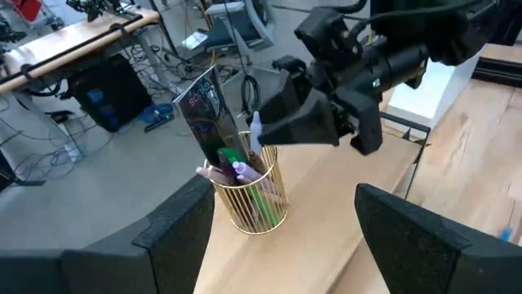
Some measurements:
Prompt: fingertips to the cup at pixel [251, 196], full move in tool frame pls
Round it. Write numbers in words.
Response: Two centimetres to the left, nine centimetres down, fifteen centimetres forward.

